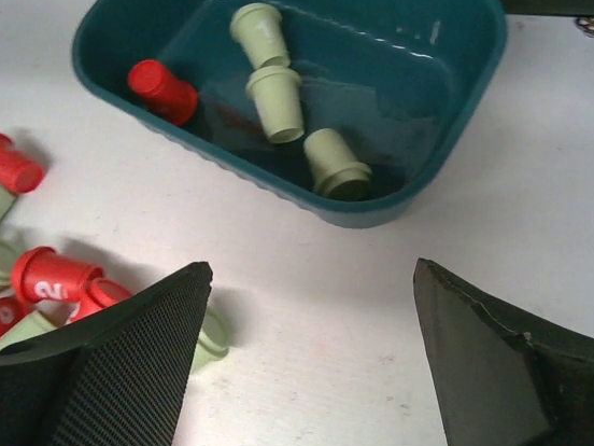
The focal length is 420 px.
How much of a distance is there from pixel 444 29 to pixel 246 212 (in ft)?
0.566

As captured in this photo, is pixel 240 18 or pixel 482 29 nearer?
pixel 482 29

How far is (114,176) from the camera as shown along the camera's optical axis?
309 mm

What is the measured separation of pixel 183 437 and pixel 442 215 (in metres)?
0.200

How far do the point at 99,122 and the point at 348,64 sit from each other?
193mm

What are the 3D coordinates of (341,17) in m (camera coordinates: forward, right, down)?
(0.306, 0.033, -0.150)

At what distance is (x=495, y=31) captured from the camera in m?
0.218

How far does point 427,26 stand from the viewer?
271mm

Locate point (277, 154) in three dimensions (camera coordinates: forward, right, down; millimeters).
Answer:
(286, -13, -46)

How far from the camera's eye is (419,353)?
0.763ft

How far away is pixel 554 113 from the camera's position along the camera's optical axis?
0.872 feet

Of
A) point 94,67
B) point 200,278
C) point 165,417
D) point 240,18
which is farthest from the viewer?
point 240,18

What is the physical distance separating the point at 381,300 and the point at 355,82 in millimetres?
151

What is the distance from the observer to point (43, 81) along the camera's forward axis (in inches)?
13.87

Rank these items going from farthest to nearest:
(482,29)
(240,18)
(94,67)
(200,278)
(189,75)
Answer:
(189,75), (240,18), (94,67), (482,29), (200,278)

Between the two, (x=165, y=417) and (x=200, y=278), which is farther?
(x=200, y=278)

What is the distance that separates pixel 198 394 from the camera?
247 mm

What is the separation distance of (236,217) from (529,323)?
21.5 centimetres

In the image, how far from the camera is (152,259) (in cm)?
28.1

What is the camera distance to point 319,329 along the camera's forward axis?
247mm

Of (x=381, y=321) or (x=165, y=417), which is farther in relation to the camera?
(x=381, y=321)

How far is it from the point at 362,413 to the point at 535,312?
111mm

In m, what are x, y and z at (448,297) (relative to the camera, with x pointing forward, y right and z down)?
(0.110, 0.040, 0.020)
